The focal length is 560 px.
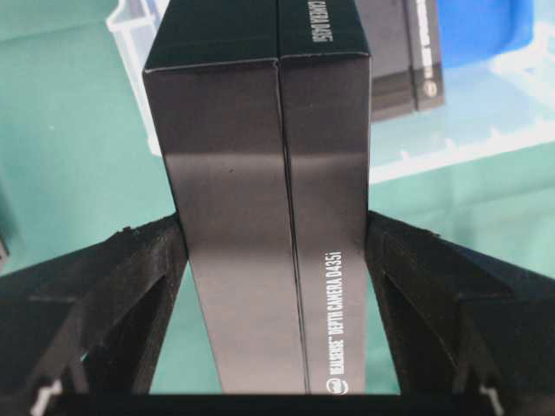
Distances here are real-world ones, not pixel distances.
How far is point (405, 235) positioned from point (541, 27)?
1.388ft

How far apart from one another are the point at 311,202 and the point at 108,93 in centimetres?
36.5

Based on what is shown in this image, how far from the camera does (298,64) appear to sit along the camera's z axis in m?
0.122

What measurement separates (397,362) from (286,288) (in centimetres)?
4.3

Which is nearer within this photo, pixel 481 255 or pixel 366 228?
pixel 481 255

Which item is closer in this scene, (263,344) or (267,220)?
(267,220)

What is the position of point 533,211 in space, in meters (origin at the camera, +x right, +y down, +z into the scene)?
(0.270, 0.004, 0.589)

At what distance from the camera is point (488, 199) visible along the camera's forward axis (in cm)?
57.4

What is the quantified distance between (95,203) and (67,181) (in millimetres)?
32

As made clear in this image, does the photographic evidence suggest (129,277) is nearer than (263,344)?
Yes

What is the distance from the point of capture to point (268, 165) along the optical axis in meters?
0.139

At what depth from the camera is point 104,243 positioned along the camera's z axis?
129mm

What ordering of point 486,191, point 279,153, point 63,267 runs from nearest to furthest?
point 63,267 < point 279,153 < point 486,191

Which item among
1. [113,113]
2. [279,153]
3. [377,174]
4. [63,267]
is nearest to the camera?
[63,267]

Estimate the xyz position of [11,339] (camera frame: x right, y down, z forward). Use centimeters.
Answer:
(-4.3, 2.2, 9.0)

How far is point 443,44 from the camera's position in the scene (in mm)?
464

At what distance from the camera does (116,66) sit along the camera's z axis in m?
0.455

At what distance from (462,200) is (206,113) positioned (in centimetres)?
48.7

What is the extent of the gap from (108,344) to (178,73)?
0.065 m

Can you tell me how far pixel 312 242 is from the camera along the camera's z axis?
0.154 meters

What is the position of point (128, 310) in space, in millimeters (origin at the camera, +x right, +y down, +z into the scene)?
(-33, 23, 124)

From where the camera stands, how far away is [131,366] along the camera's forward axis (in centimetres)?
12.7

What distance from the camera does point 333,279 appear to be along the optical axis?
0.533ft
